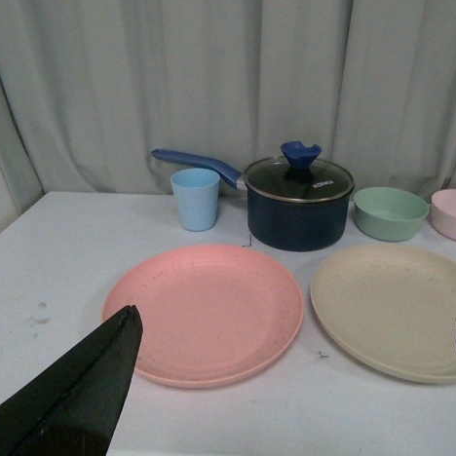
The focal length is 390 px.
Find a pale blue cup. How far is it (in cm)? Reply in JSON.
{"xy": [194, 185], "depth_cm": 63.5}
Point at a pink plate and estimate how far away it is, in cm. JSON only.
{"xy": [220, 307], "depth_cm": 46.9}
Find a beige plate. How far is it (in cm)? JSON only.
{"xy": [389, 302], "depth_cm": 48.0}
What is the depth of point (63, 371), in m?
0.07
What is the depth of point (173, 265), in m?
0.52
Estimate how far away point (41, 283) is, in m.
0.51
